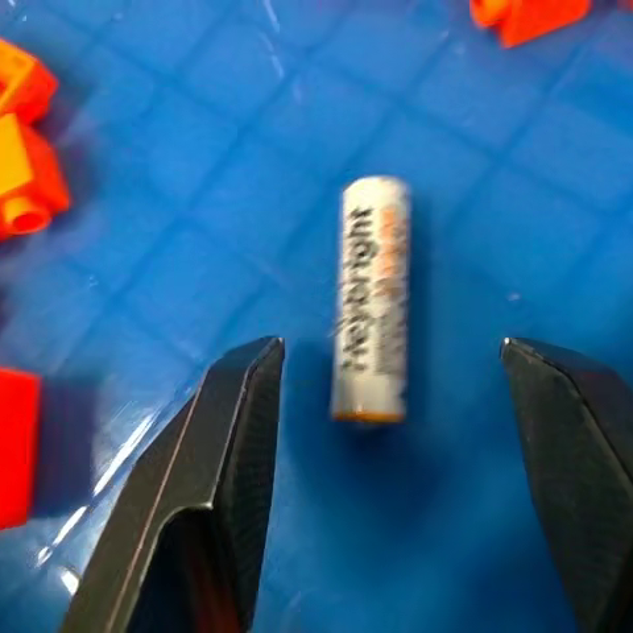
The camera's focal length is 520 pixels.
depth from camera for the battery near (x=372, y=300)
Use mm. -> Estimated at 107 mm.
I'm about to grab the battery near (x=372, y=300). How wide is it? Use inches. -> I'd say 0.6 in.
